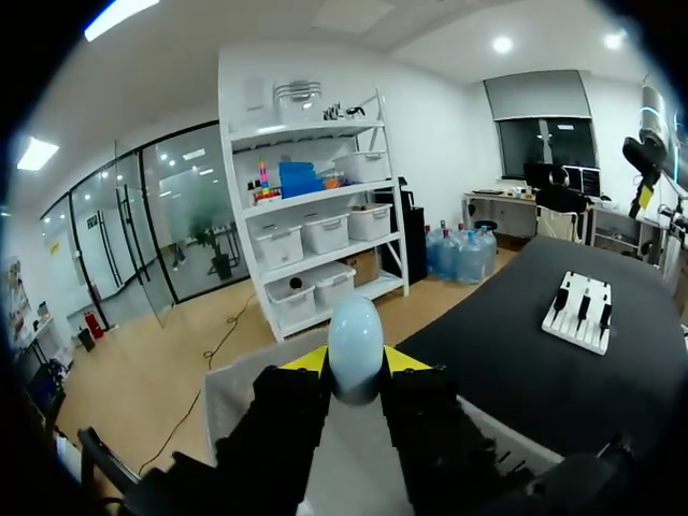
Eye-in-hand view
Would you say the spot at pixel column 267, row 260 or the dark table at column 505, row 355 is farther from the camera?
The spot at pixel column 267, row 260 is further away.
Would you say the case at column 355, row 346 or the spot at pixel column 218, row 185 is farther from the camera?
The spot at pixel column 218, row 185 is further away.
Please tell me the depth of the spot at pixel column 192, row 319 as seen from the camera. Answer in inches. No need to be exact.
79 inches or so.
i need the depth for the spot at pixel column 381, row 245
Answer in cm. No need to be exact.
Approximately 216 centimeters.
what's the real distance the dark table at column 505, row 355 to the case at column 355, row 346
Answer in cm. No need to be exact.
roughly 32 centimeters
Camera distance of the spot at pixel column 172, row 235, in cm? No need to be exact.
The depth is 226 centimeters.
